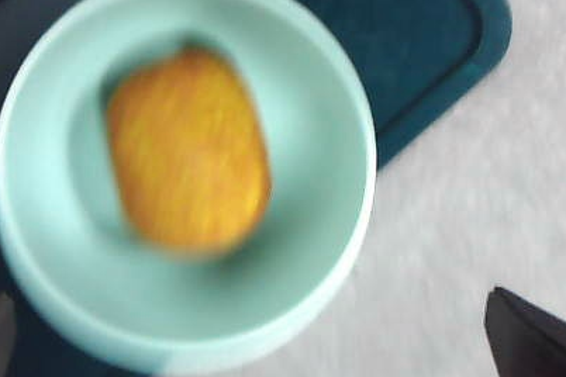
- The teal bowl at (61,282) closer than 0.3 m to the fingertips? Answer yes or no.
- Yes
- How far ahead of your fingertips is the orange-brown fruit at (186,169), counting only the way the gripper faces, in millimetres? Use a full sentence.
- The fingertips would draw level with the orange-brown fruit at (186,169) after a forward move of 95 mm.
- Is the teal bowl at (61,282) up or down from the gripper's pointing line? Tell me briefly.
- Move down.
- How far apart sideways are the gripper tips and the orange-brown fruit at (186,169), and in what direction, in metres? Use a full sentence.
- Seen from the wrist camera, the orange-brown fruit at (186,169) is offset from the fingertips by 0.023 m left.
